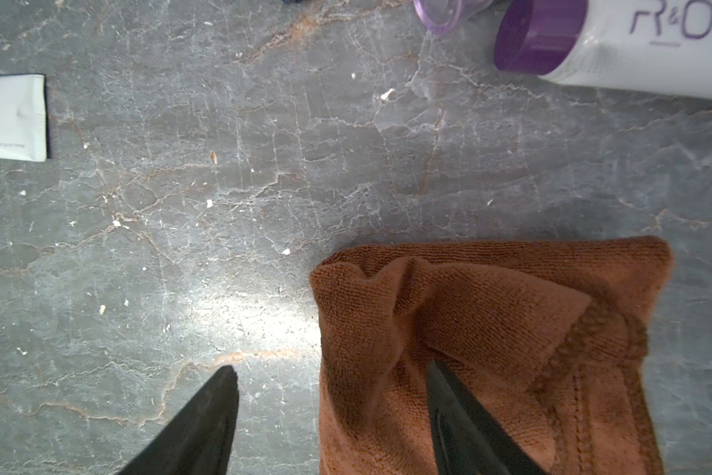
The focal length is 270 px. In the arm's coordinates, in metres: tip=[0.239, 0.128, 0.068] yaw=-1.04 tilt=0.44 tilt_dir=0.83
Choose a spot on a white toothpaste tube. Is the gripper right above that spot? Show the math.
White toothpaste tube: pixel (10, 128)
Spot straight below the gripper: (337, 363)
Error right in the image ≈ -0.208 m
Error up in the image ≈ 0.109 m
Image right, in the arm's axes = (cos(yaw), sin(yaw)) = (cos(-1.04), sin(-1.04)) = (0.506, -0.862)
Image up, in the arm's axes = (-sin(yaw), cos(yaw)) = (0.862, 0.506)
Move = error right · image right + error up · image up = -0.208 · (0.506, -0.862) + 0.109 · (0.862, 0.506) = (-0.011, 0.234) m
New position = tip + move = (0.239, 0.128) + (-0.011, 0.234) = (0.228, 0.362) m
Distance to move = √((-0.011)² + 0.234²) = 0.234 m
Lined up (within 0.02 m)? 0.234 ≥ 0.02, so no
